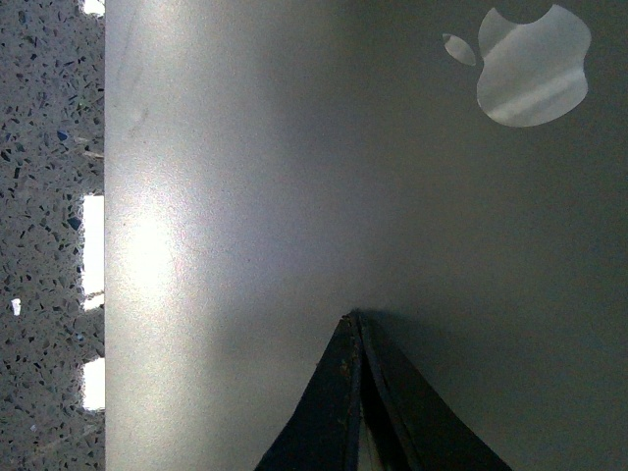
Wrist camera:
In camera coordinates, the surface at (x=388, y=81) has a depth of 3.9 inches.
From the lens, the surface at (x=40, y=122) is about 4.4 inches away.
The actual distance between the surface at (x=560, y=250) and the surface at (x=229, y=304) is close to 3.5 inches.
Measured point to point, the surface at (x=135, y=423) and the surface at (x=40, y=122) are 3.5 inches apart.
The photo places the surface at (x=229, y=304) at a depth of 4.1 inches.
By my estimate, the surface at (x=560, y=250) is 4.0 inches from the camera.
